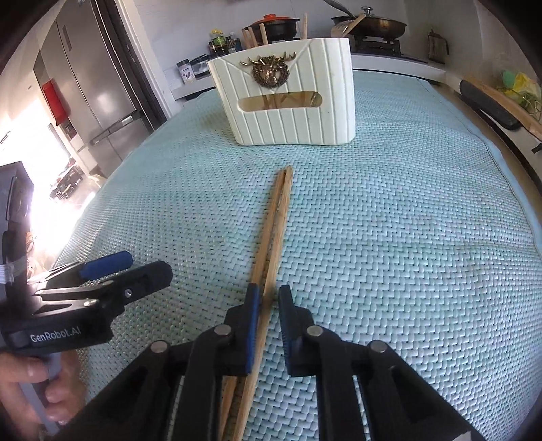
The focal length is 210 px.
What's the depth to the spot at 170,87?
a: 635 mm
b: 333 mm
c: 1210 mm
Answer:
a
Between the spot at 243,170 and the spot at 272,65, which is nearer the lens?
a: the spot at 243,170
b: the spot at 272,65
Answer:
b
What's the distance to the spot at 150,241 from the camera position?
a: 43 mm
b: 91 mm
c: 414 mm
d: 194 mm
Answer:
d
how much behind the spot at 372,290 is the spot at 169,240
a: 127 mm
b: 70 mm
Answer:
b
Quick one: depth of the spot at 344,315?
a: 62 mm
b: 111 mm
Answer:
b
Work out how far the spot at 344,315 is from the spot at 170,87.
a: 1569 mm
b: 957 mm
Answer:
b
